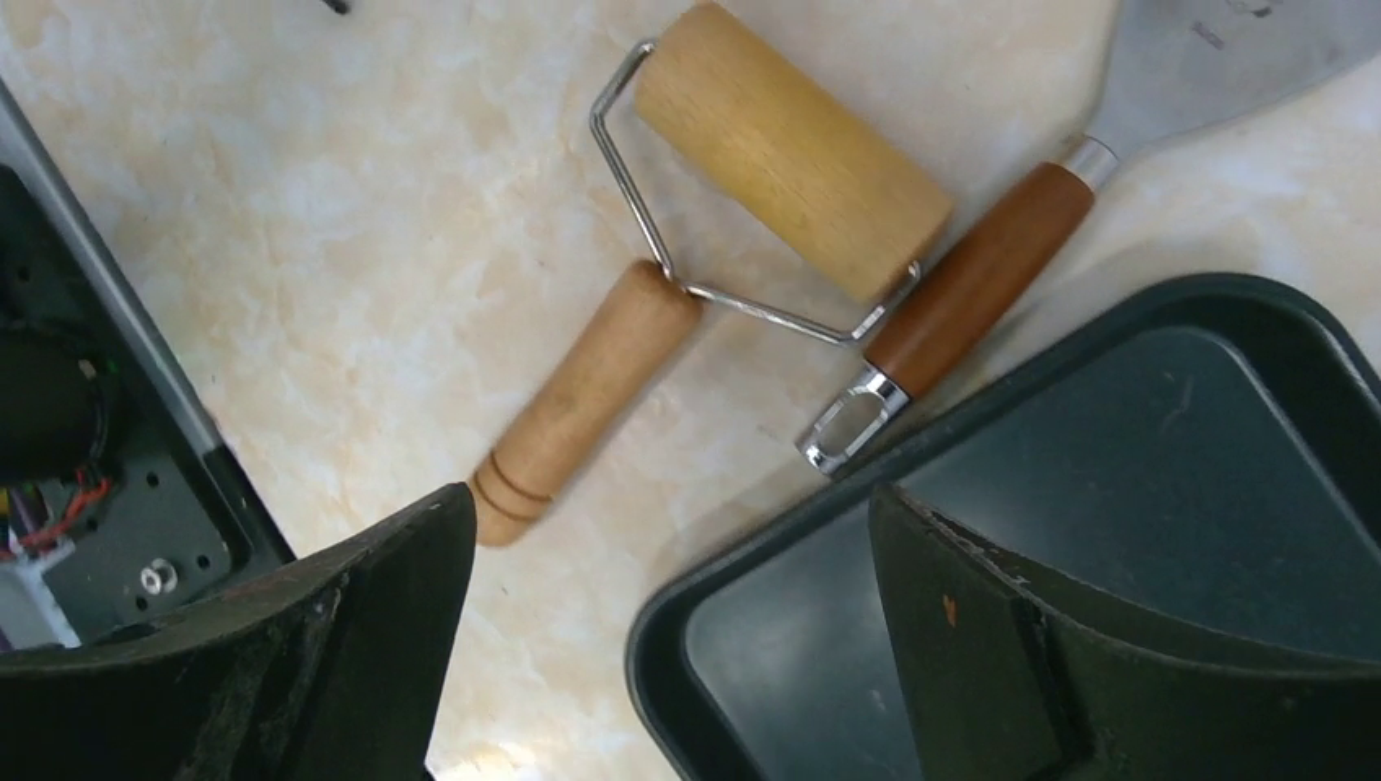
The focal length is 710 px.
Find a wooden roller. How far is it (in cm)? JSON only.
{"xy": [789, 153], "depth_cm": 19.2}
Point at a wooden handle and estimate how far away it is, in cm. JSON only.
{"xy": [645, 321], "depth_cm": 21.7}
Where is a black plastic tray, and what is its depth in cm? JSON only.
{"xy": [1158, 462], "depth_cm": 22.1}
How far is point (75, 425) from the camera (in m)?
0.277
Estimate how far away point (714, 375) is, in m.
0.246
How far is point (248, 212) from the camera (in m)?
0.275
